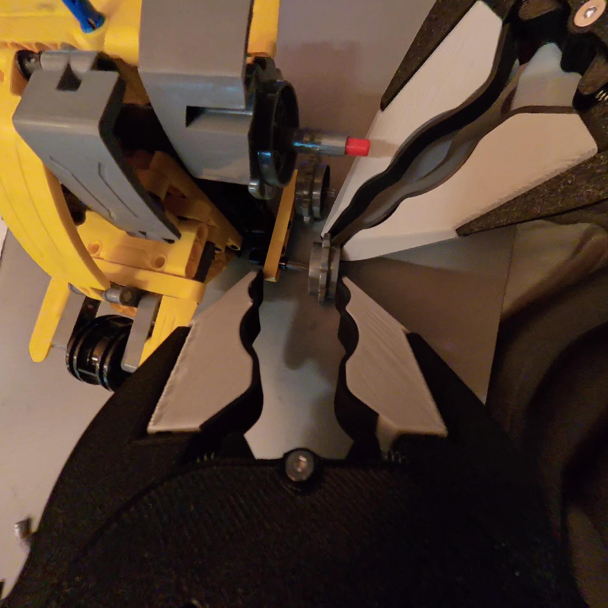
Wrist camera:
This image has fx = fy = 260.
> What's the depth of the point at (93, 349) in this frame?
The camera is 100 mm from the point at (93, 349).
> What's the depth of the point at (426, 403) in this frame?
The camera is 69 mm from the point at (426, 403).
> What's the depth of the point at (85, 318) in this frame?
The camera is 107 mm from the point at (85, 318).
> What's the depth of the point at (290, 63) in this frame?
The camera is 201 mm from the point at (290, 63).
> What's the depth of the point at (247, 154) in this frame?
The camera is 66 mm from the point at (247, 154).
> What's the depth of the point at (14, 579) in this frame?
The camera is 159 mm from the point at (14, 579).
